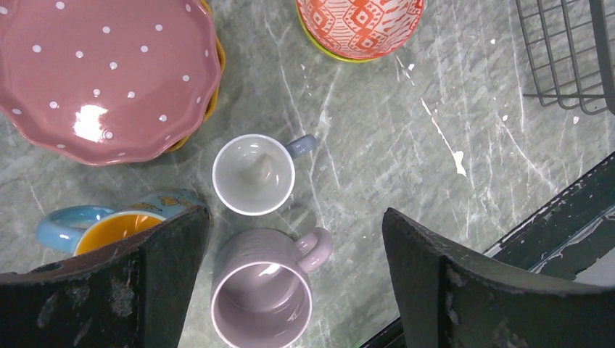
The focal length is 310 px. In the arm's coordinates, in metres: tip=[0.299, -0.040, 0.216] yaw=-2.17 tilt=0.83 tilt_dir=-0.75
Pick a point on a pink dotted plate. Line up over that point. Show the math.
Pink dotted plate: at (109, 63)
Going straight down, the gripper lands at: (277, 185)
Error right in the picture ≈ -0.154 m
Error up in the picture ≈ 0.112 m
Picture right, in the arm's axes = (cos(yaw), sin(yaw)) = (cos(-2.17), sin(-2.17)) = (-0.564, -0.826)
Picture up, in the arm's axes = (-sin(yaw), cos(yaw)) = (0.826, -0.564)
Move = error right · picture right + error up · picture up = -0.154 · (-0.564, -0.826) + 0.112 · (0.826, -0.564) = (0.179, 0.064) m
Goal = tip + move = (0.299, -0.040) + (0.179, 0.064) = (0.478, 0.024) m
Length of the move = √(0.179² + 0.064²) = 0.190 m
Lined up to begin with (within 0.02 m)? 0.190 ≥ 0.02, so no
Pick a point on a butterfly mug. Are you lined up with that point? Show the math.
Butterfly mug: at (107, 222)
Going straight down, the gripper lands at: (277, 185)
Error right in the picture ≈ -0.124 m
Error up in the picture ≈ -0.022 m
Picture right, in the arm's axes = (cos(yaw), sin(yaw)) = (cos(-2.17), sin(-2.17)) = (-0.564, -0.826)
Picture up, in the arm's axes = (-sin(yaw), cos(yaw)) = (0.826, -0.564)
Move = error right · picture right + error up · picture up = -0.124 · (-0.564, -0.826) + (-0.022) · (0.826, -0.564) = (0.052, 0.115) m
Goal = tip + move = (0.299, -0.040) + (0.052, 0.115) = (0.351, 0.075) m
Length of the move = √(0.052² + 0.115²) = 0.126 m
Lined up (within 0.02 m)? 0.126 ≥ 0.02, so no
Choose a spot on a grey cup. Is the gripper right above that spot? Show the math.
Grey cup: at (261, 290)
Going straight down, the gripper lands at: (277, 185)
Error right in the picture ≈ -0.014 m
Error up in the picture ≈ -0.130 m
Picture right, in the arm's axes = (cos(yaw), sin(yaw)) = (cos(-2.17), sin(-2.17)) = (-0.564, -0.826)
Picture up, in the arm's axes = (-sin(yaw), cos(yaw)) = (0.826, -0.564)
Move = error right · picture right + error up · picture up = -0.014 · (-0.564, -0.826) + (-0.130) · (0.826, -0.564) = (-0.099, 0.085) m
Goal = tip + move = (0.299, -0.040) + (-0.099, 0.085) = (0.200, 0.045) m
Length of the move = √((-0.099)² + 0.085²) = 0.130 m
Lined up (within 0.02 m)? 0.130 ≥ 0.02, so no
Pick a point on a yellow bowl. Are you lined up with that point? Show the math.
Yellow bowl: at (212, 104)
Going straight down, the gripper lands at: (277, 185)
Error right in the picture ≈ -0.062 m
Error up in the picture ≈ 0.077 m
Picture right, in the arm's axes = (cos(yaw), sin(yaw)) = (cos(-2.17), sin(-2.17)) = (-0.564, -0.826)
Picture up, in the arm's axes = (-sin(yaw), cos(yaw)) = (0.826, -0.564)
Move = error right · picture right + error up · picture up = -0.062 · (-0.564, -0.826) + 0.077 · (0.826, -0.564) = (0.099, 0.008) m
Goal = tip + move = (0.299, -0.040) + (0.099, 0.008) = (0.398, -0.032) m
Length of the move = √(0.099² + 0.008²) = 0.099 m
Lined up (within 0.02 m)? 0.099 ≥ 0.02, so no
